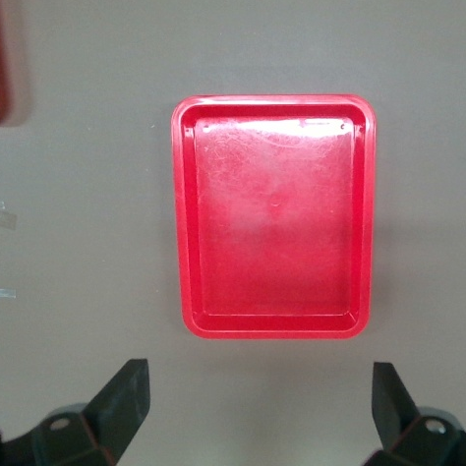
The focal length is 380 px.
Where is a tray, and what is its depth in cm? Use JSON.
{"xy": [272, 216], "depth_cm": 54.0}
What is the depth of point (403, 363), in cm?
57.9
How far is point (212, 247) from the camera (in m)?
0.549
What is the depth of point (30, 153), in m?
0.530
